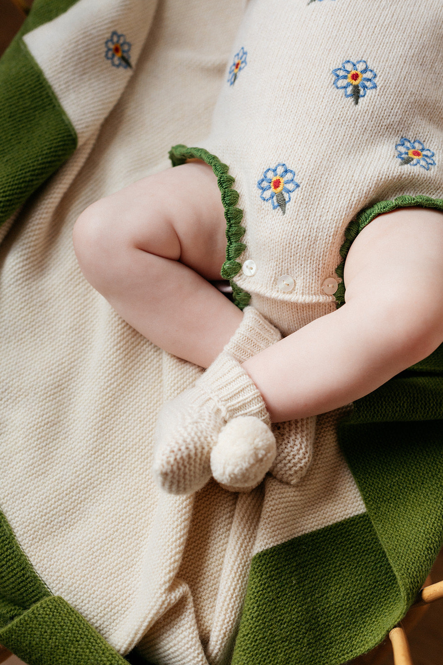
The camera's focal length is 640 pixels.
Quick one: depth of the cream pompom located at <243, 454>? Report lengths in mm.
415 mm.
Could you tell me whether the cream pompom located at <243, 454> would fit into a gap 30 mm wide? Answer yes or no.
No.
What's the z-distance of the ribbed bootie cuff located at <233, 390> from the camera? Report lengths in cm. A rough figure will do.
45 cm.
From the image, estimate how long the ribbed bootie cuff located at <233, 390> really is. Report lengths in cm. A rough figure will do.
6 cm.
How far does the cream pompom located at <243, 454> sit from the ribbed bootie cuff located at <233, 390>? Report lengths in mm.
53 mm.
